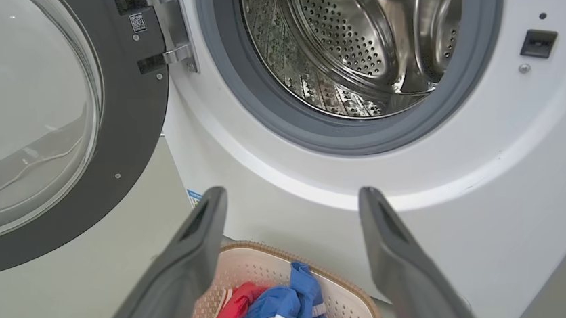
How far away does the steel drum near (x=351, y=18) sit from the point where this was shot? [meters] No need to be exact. Approx. 0.73 m
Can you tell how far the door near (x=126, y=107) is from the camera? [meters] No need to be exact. Approx. 0.44 m
